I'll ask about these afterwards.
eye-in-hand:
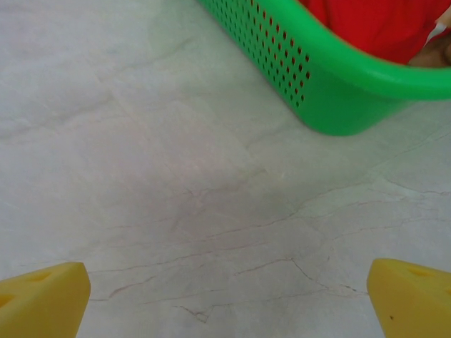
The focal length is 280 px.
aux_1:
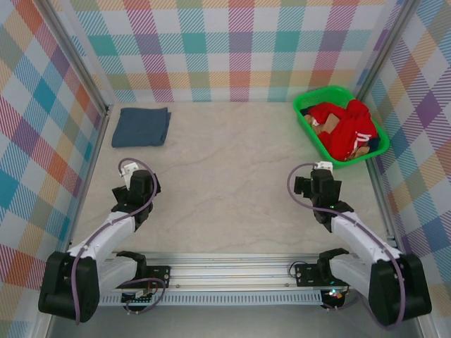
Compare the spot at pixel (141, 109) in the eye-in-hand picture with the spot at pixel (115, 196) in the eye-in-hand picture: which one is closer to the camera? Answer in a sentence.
The spot at pixel (115, 196) in the eye-in-hand picture is closest.
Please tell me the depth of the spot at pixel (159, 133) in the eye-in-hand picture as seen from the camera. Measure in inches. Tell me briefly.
Looks like 8.4 in.
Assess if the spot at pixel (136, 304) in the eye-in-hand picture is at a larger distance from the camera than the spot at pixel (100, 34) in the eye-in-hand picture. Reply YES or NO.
NO
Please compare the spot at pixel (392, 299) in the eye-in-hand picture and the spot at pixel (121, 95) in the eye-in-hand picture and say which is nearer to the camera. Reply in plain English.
Going with the spot at pixel (392, 299) in the eye-in-hand picture.
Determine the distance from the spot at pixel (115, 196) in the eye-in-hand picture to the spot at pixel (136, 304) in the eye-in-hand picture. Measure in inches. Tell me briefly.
About 2.8 in, straight-line.
